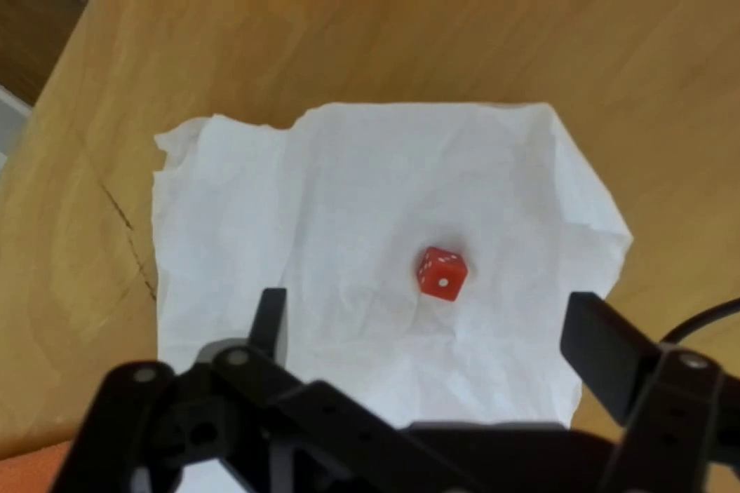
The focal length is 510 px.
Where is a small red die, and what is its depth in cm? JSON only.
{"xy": [440, 271], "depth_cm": 20.4}
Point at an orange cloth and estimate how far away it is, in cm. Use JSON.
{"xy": [10, 481], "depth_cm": 26.2}
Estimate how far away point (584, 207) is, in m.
0.190
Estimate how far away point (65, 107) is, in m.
0.196
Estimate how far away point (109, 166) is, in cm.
20.5
